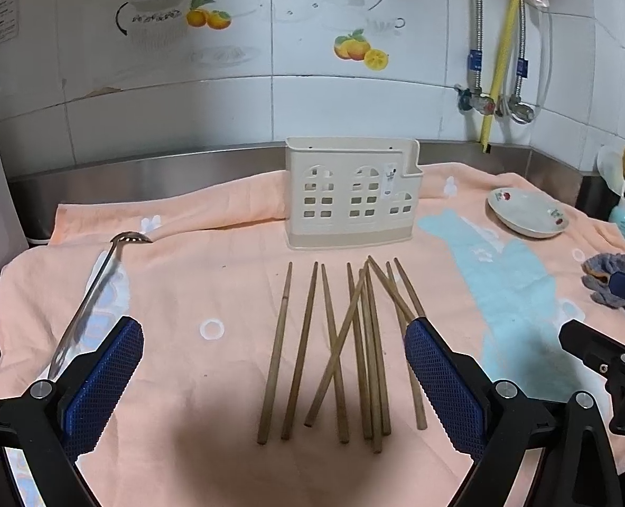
Which of these two is further from the camera: the spot at (315, 422), the spot at (5, 142)? Reply in plain English. the spot at (5, 142)
I want the depth gap: how far behind the spot at (64, 257) is the spot at (148, 157)? Roughly is fine. Reply in plain English. by 106 mm
Give the 3D distance separating the spot at (386, 459) and the spot at (148, 157). Roughly is fine. Reply in plain English. Around 479 mm, point to point.
Tell me how far into the scene the spot at (386, 459) sits, measured from the camera. Roughly is fine. Reply in plain English. I'd estimate 213 mm.
What's the depth of the spot at (389, 261) in this frame? Roughly is fine. Reply in plain English. I'd estimate 440 mm.
If I'm looking through this camera, how far away is the spot at (240, 376)? Roughly is fine. Reply in plain English. 272 mm, roughly.
